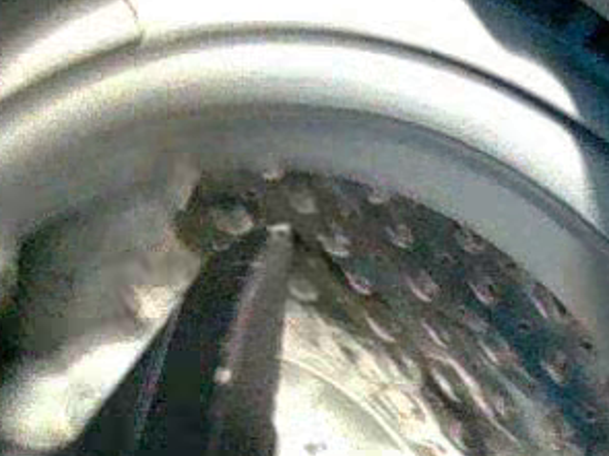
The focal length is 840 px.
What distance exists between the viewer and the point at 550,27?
303 mm

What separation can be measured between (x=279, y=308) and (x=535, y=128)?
23.3 cm

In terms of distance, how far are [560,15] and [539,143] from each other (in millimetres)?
50

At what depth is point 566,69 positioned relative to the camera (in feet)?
0.99

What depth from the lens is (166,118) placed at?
11.68 inches

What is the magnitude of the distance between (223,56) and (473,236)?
0.14 m

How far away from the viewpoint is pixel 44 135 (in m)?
0.28

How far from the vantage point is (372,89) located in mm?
311

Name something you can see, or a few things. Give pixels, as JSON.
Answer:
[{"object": "perforated drum", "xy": [442, 362]}]

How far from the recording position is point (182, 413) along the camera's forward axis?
8.1 cm

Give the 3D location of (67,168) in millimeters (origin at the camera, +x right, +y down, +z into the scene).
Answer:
(-79, -21, 293)

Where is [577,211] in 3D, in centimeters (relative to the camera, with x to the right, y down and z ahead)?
(10.8, -0.6, 32.4)

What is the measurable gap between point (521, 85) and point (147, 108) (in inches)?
5.36

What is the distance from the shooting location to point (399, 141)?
1.080ft

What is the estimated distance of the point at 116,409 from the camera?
0.273 ft
